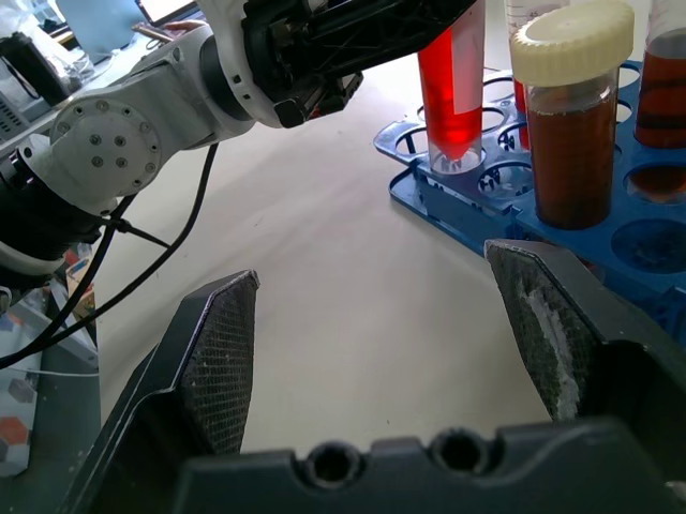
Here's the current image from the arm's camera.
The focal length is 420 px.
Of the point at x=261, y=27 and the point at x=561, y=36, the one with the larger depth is the point at x=261, y=27.
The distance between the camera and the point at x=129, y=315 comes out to 266 mm.
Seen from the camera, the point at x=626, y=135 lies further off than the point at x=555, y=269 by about 116 mm.
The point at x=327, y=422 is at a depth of 183 mm.
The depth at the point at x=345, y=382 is 195 mm.
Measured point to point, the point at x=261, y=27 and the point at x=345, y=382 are 159 mm apart.
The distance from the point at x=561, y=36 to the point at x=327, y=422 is 167 mm.
